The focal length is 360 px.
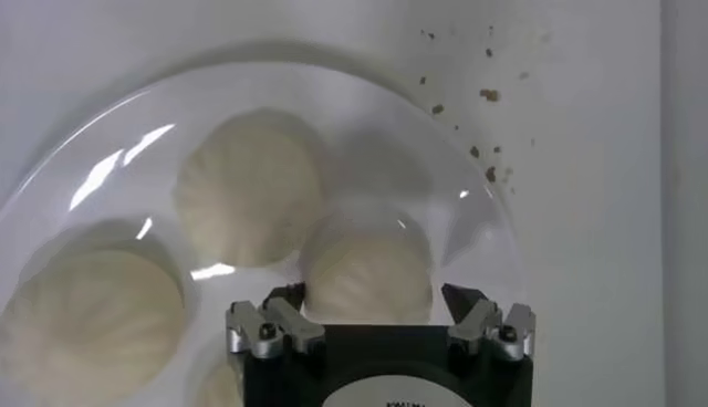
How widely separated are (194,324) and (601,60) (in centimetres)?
34.5

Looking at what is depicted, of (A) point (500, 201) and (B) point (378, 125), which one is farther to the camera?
(A) point (500, 201)

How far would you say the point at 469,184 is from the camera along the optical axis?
23.3cm

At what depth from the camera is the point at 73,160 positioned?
0.189 metres

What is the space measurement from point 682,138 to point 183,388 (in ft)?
1.351

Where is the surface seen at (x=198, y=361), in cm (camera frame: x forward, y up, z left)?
(22.3, -9.6, 9.9)

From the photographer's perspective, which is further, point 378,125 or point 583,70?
point 583,70

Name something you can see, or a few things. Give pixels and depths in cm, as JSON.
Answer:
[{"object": "plate", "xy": [470, 188], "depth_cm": 23.4}]

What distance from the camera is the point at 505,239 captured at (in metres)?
0.239

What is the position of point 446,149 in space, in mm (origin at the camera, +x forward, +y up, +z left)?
(227, 35, -55)

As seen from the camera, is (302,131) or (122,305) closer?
(122,305)

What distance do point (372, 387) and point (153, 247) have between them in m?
0.156

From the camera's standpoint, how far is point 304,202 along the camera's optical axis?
0.707 feet

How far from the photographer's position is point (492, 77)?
25.8 cm

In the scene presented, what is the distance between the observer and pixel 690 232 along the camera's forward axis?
0.973 feet

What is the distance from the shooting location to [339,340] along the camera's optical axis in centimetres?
15.3

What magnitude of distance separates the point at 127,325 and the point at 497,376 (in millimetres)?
166

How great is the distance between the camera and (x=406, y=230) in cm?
24.3
